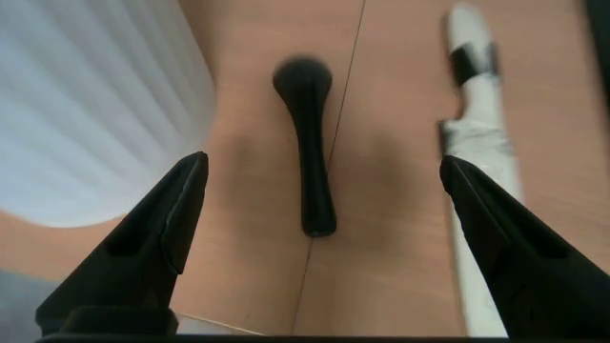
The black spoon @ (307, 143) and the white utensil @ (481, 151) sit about 11.0 centimetres from each other.
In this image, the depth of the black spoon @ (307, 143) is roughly 19.3 centimetres.
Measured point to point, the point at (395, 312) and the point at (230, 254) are 9.5 centimetres apart.
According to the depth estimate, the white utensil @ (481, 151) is 19.6 centimetres from the camera.
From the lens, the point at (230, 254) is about 17.6 centimetres away.
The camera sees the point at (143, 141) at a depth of 16.2 centimetres.
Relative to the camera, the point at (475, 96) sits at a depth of 21.3 centimetres.
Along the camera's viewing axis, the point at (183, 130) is 18.4 centimetres out.
